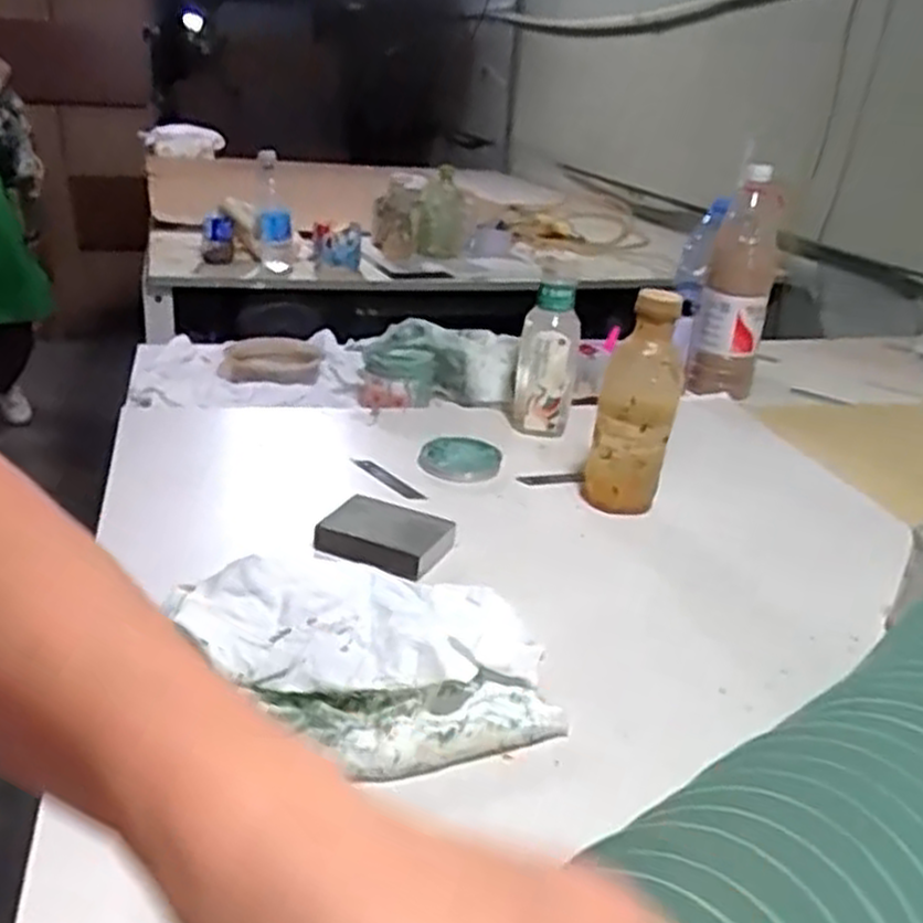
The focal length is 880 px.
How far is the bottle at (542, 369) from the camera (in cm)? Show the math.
Edge pixels: (558, 280), (536, 435)
True span ≈ 17.4 cm
Span in the image = √((558 - 536)² + (435 - 280)²) = 157 px
Distance = focal length · true span / span in the image = 880 · 17.4 / 157 = 97.5 cm
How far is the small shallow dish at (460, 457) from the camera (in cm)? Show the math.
Edge pixels: (419, 453), (501, 466)
True span ≈ 8.5 cm
Span in the image = √((501 - 419)² + (466 - 453)²) = 83 px
Distance = focal length · true span / span in the image = 880 · 8.5 / 83 = 90.1 cm
